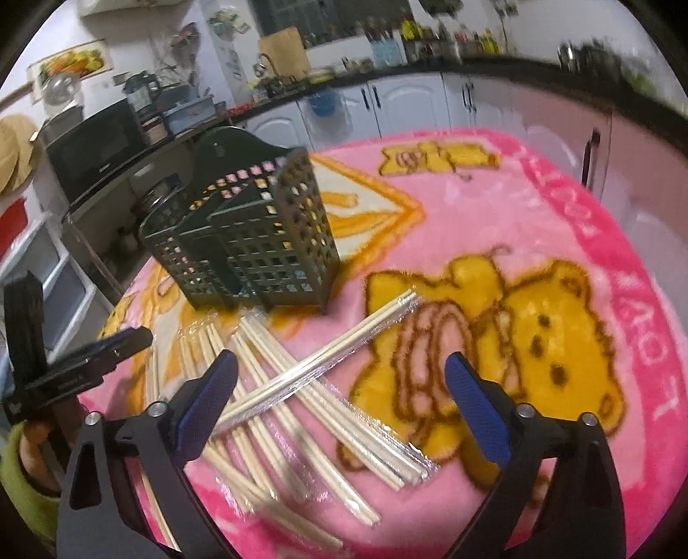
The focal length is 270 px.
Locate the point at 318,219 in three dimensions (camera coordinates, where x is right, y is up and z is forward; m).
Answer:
(-0.019, 0.053, 0.217)

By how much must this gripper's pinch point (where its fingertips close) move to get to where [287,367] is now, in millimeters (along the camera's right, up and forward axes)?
(-40, -26, 55)

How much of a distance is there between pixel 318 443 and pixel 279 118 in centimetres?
161.5

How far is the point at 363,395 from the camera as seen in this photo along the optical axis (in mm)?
163

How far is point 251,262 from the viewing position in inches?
8.07

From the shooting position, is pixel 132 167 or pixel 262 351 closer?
pixel 262 351

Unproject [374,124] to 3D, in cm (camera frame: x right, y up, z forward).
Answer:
(18.6, 88.1, 128.1)

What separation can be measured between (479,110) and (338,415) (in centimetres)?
105.0

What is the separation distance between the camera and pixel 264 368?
0.20m

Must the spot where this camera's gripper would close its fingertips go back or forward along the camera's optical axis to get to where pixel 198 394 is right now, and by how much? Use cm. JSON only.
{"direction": "back", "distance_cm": 5.3}

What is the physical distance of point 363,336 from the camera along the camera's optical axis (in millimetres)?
185

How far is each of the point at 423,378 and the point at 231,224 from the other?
0.557ft

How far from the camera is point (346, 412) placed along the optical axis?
15.0cm

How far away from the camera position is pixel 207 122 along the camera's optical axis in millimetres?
1146

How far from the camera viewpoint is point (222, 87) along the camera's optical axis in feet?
4.45

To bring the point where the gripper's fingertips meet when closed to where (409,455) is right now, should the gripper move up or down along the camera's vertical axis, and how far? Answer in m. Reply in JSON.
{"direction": "down", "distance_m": 0.061}

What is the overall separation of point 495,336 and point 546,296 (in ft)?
0.20

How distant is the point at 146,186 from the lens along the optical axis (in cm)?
111.5

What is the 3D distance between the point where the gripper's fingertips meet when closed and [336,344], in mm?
54

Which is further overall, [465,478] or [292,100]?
[292,100]

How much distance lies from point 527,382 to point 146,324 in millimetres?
425

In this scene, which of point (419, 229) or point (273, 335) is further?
point (419, 229)

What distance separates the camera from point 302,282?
210 millimetres

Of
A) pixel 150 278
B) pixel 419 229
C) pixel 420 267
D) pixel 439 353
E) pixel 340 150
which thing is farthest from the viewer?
pixel 340 150

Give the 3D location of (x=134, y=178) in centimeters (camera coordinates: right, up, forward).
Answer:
(-112.6, 56.9, 102.5)

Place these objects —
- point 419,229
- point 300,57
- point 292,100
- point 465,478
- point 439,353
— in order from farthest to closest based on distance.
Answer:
point 300,57, point 292,100, point 419,229, point 439,353, point 465,478

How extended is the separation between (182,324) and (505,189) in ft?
1.42
